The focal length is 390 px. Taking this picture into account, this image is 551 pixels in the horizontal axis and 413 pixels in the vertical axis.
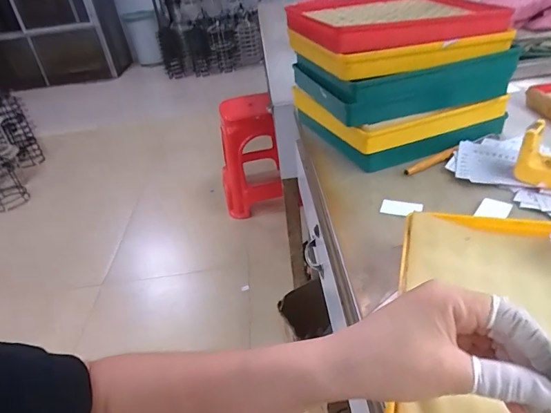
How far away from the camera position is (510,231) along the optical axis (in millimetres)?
401

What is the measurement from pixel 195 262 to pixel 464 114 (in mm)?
1262

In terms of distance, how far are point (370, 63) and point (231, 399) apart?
0.454 meters

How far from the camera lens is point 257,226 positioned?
1.761m

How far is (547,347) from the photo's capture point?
201 millimetres

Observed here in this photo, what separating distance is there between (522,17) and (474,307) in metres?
0.988

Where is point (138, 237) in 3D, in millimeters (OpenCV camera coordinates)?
(-599, 137, 1713)

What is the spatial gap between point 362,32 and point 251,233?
49.81 inches

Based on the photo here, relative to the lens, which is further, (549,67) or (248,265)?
(248,265)

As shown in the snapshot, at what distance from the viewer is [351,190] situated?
22.22 inches

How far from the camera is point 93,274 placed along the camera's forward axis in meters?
1.662

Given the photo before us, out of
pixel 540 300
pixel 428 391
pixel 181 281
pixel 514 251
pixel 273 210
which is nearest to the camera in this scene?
pixel 428 391

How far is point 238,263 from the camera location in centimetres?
165.7

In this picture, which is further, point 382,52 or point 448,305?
point 382,52

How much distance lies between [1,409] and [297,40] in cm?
63.9

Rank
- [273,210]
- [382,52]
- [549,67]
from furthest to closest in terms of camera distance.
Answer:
1. [273,210]
2. [549,67]
3. [382,52]

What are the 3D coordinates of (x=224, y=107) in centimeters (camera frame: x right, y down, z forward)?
(-23.4, -45.0, 178.2)

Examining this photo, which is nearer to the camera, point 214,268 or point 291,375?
point 291,375

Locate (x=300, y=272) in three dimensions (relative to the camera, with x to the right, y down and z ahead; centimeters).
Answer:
(6.7, 17.9, 106.4)

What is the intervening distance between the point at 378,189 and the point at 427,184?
2.98 inches

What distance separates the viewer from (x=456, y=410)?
0.267m

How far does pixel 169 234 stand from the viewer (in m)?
1.699

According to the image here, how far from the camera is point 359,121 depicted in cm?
56.9
